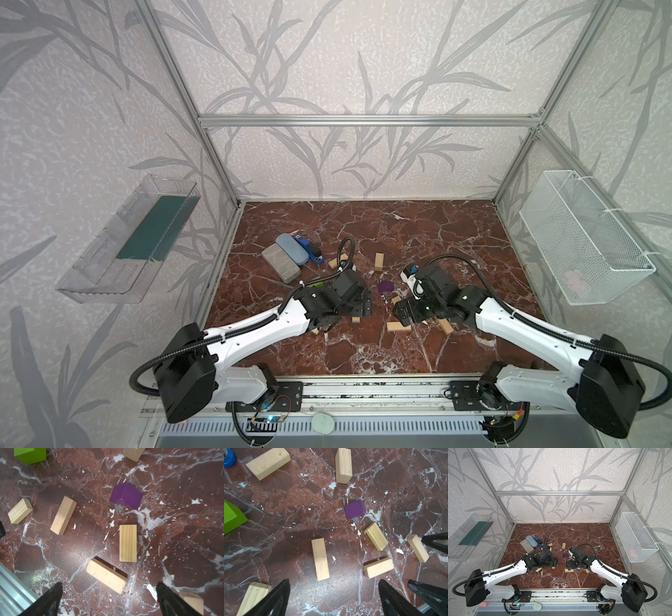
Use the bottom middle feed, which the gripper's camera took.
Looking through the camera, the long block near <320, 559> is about 0.19 meters away.
